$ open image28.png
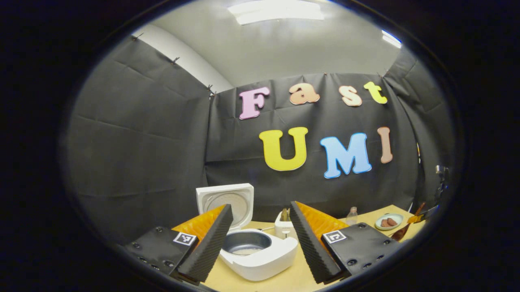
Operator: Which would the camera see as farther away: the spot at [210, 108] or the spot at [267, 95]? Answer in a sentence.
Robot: The more distant is the spot at [210, 108].
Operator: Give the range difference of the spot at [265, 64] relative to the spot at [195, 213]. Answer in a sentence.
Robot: The gap is 1414mm.
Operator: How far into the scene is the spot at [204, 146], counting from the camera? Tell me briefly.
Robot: Close to 1128mm.
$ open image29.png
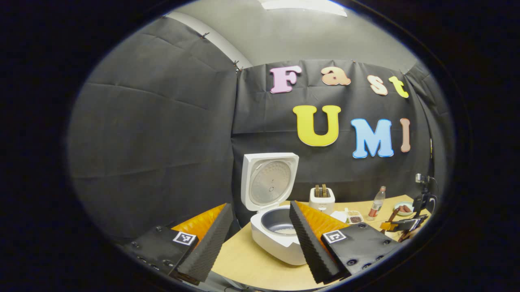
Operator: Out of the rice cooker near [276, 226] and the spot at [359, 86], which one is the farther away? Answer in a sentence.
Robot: The spot at [359, 86] is more distant.
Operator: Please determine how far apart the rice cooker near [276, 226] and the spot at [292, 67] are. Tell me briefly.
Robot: Estimated: 1394mm.
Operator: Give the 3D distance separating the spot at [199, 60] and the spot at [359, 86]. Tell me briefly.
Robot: approx 1287mm
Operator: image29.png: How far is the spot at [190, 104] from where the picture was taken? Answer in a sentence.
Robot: It's 694mm away.
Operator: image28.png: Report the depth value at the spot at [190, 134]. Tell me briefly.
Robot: Estimated at 985mm.
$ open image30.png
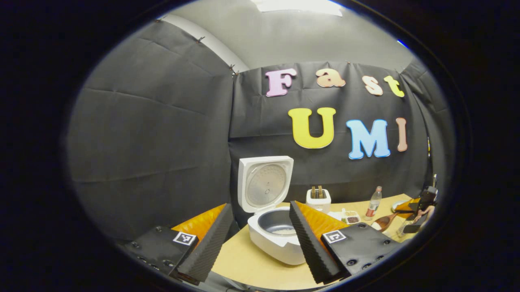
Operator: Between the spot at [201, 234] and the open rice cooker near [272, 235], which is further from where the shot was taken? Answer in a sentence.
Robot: The open rice cooker near [272, 235] lies farther out.
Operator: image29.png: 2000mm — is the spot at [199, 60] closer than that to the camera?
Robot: yes
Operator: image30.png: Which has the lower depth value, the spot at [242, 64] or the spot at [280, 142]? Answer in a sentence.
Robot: Pretty sure it's the spot at [280, 142].
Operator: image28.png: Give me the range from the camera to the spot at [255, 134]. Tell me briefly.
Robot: Maybe 1012mm.
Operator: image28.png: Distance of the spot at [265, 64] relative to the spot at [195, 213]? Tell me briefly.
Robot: Somewhere around 3074mm.
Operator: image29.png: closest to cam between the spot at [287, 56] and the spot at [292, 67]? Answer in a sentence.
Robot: I'd say the spot at [292, 67].
